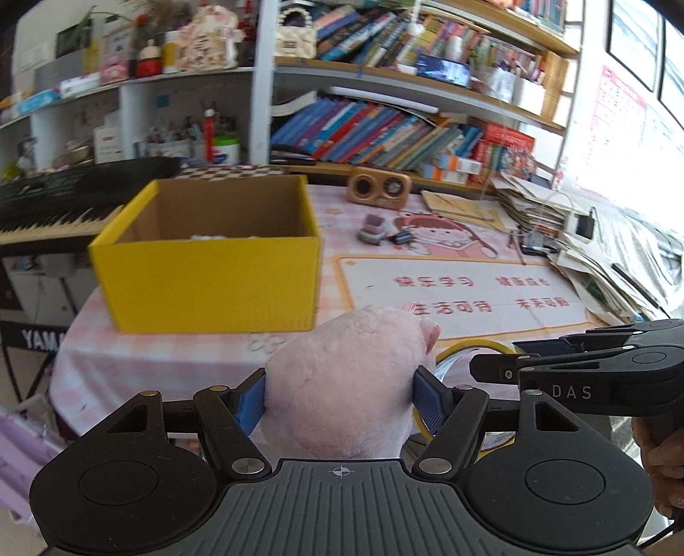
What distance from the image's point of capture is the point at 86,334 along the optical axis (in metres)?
0.297

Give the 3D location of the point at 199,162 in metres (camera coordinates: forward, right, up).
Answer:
(0.818, -0.425, 0.394)

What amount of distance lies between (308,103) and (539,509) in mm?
866

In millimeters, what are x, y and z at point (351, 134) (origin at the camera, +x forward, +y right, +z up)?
(813, 23, 452)

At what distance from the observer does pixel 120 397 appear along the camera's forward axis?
12.97 inches

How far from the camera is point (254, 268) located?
0.296 m

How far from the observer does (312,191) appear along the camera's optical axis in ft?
2.454

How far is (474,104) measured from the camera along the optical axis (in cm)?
80.1

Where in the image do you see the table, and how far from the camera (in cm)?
(171, 364), 30.1 cm

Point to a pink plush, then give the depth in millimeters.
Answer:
(346, 385), 121 millimeters

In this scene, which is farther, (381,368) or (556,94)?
(556,94)

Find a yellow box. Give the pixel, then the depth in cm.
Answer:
[210, 274], 28.9 cm

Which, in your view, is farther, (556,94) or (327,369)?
(556,94)

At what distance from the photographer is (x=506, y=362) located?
16.8cm

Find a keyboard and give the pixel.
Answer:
(64,205)

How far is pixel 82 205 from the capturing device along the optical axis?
54.7 cm

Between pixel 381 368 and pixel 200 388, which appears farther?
pixel 200 388

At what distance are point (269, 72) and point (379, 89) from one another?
1.128 ft

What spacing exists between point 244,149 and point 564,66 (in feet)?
3.661

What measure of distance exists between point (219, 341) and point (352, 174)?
495 millimetres

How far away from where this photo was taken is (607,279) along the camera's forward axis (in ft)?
1.620
